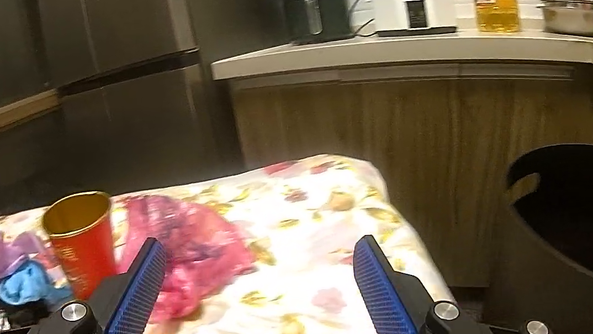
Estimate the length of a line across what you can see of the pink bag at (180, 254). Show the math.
True size ≈ 9.5 cm
Edge pixels: (145, 195), (206, 296)
Size in pixels = √((206 - 145)² + (296 - 195)²) = 118 px
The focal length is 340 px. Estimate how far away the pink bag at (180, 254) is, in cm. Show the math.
Depth = focal length × true size / size in pixels = 340 × 9.5 / 118 = 27.4 cm
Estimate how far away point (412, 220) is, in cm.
83.7
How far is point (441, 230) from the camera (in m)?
0.806
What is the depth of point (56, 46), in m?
1.069
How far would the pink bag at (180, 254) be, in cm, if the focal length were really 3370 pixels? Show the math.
Depth = focal length × true size / size in pixels = 3370 × 9.5 / 118 = 271.3 cm
